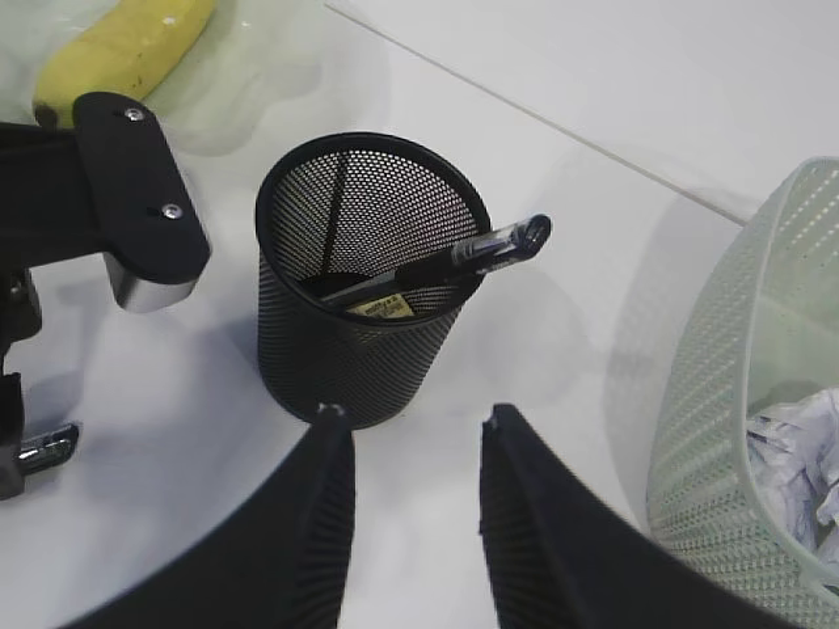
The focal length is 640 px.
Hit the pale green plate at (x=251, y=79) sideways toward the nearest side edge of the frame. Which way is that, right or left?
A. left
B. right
A.
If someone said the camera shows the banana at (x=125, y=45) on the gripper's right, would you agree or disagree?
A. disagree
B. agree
A.
